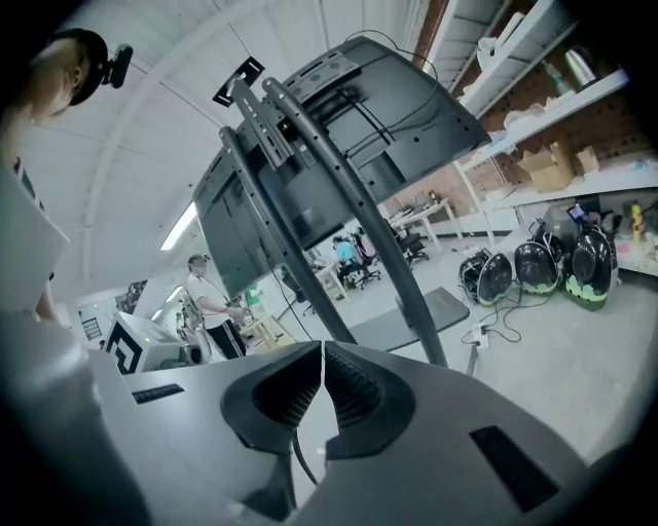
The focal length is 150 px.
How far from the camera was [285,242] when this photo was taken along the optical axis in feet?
1.24

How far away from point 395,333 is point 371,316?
5.000 ft

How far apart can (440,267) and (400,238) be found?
942 millimetres

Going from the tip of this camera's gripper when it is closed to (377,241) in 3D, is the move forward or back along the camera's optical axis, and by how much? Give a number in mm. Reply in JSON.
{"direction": "forward", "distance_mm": 201}

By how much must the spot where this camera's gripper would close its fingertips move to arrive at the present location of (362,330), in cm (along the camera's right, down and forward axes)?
(15.3, 20.9, 47.9)

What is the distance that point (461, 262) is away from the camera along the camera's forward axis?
65.27 inches

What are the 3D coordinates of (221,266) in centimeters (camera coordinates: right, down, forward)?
(-49.0, 1.1, 66.1)

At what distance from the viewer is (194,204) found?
0.71 metres

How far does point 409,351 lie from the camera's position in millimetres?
1009

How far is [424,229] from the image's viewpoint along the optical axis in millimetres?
3552

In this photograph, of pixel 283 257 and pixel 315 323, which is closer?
pixel 283 257

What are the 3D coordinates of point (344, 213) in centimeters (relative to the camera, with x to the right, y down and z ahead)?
(4.8, -12.8, 38.1)

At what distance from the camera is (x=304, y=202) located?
416 millimetres

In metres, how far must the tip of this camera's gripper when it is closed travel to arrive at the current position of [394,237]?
0.27

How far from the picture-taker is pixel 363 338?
1.728ft

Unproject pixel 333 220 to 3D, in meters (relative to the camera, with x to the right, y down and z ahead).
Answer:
(0.021, -0.113, 0.394)

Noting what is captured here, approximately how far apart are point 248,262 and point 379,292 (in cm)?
227.7

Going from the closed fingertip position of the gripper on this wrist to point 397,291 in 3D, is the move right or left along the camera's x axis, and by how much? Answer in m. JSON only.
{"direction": "right", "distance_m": 0.166}

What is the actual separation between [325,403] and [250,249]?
119.9 cm

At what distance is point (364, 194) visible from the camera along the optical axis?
11.67 inches

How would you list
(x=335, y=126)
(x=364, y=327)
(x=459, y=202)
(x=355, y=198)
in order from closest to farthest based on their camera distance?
(x=355, y=198), (x=335, y=126), (x=364, y=327), (x=459, y=202)

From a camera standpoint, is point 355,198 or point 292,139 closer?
point 355,198

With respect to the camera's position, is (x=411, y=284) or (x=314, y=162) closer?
(x=411, y=284)

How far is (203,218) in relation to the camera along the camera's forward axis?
68.1cm

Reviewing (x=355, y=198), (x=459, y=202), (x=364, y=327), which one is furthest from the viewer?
(x=459, y=202)

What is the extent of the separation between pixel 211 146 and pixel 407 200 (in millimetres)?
4027
